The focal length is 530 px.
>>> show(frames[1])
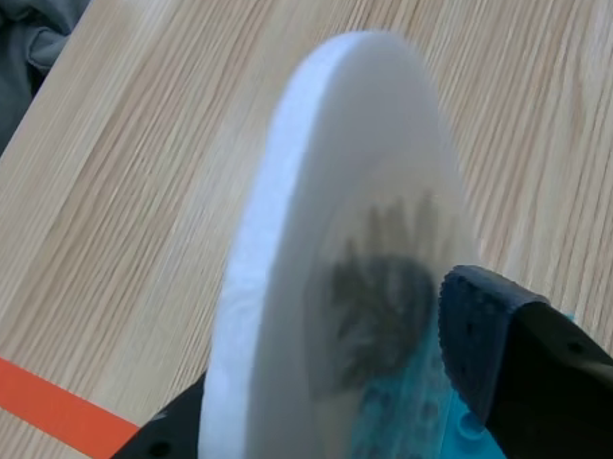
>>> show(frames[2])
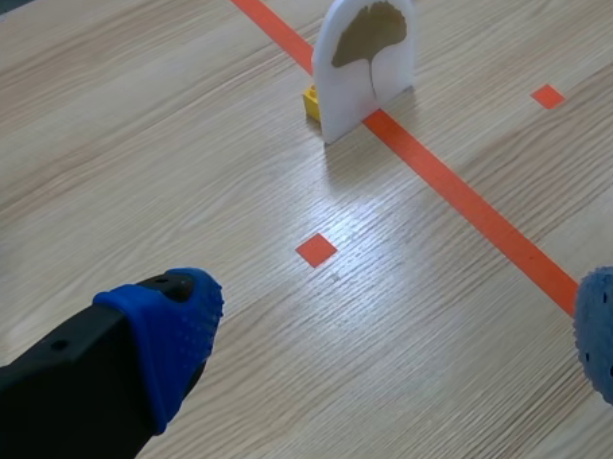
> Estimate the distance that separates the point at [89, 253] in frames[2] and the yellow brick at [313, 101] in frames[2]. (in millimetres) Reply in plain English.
A straight line from the point at [89, 253] in frames[2] to the yellow brick at [313, 101] in frames[2] would be 188 mm long.
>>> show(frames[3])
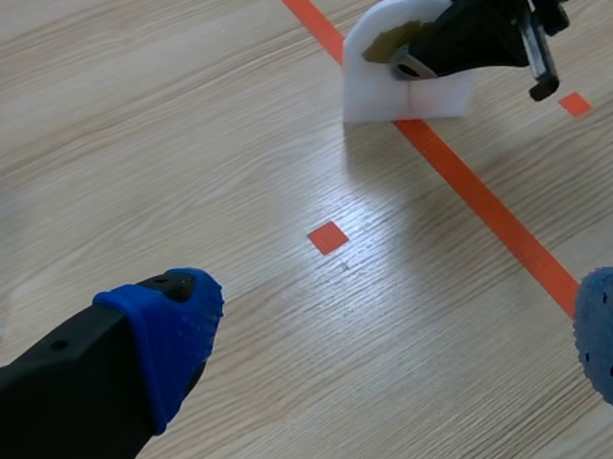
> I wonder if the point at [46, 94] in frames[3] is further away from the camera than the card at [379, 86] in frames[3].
yes
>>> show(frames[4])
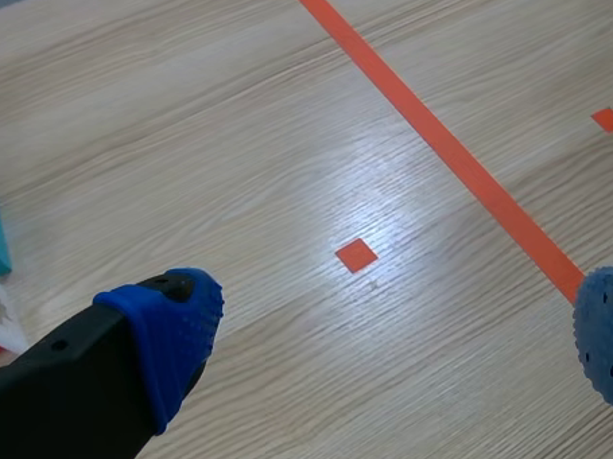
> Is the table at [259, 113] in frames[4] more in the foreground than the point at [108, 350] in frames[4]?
no
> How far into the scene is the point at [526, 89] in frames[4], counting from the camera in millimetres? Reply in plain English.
By my estimate, the point at [526, 89] in frames[4] is 394 mm from the camera.
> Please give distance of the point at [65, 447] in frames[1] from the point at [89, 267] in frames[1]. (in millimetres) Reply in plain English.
The estimated distance from the point at [89, 267] in frames[1] to the point at [65, 447] in frames[1] is 87 mm.
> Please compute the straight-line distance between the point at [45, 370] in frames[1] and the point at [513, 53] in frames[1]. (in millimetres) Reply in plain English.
The Euclidean distance from the point at [45, 370] in frames[1] to the point at [513, 53] in frames[1] measures 262 mm.
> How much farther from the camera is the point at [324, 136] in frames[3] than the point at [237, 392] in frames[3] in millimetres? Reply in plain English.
The difference in camera distance, the point at [324, 136] in frames[3] minus the point at [237, 392] in frames[3], is 91 mm.
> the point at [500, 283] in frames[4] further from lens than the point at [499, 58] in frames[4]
no
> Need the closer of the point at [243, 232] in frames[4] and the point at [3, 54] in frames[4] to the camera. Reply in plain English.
Measured from the camera, the closer of the point at [243, 232] in frames[4] and the point at [3, 54] in frames[4] is the point at [243, 232] in frames[4].
